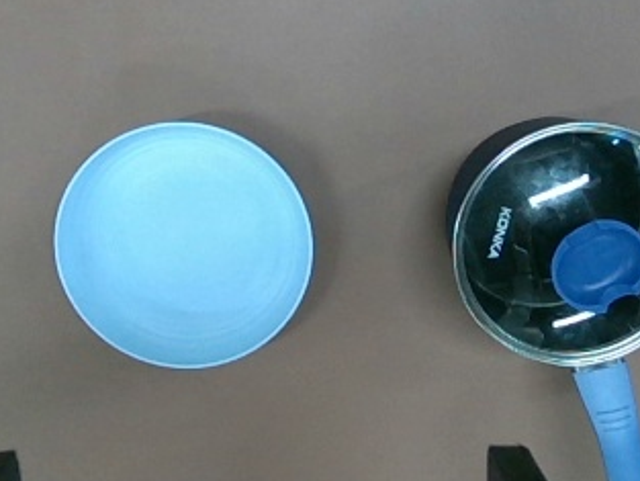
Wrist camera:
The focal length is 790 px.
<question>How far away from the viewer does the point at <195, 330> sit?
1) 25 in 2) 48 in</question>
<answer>1</answer>
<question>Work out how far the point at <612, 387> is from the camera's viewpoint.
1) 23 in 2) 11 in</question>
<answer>1</answer>
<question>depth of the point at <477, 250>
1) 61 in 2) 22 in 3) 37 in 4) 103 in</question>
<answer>2</answer>
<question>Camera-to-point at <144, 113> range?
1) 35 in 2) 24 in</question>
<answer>2</answer>
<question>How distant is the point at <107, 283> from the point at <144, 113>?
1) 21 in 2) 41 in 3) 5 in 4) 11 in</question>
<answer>3</answer>
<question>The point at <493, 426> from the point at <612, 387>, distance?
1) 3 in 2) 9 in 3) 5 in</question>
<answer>3</answer>
